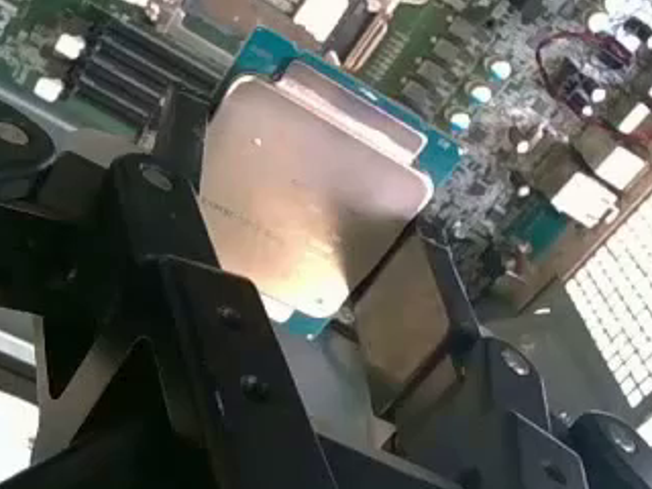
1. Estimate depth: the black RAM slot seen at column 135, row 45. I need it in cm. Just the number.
31.9
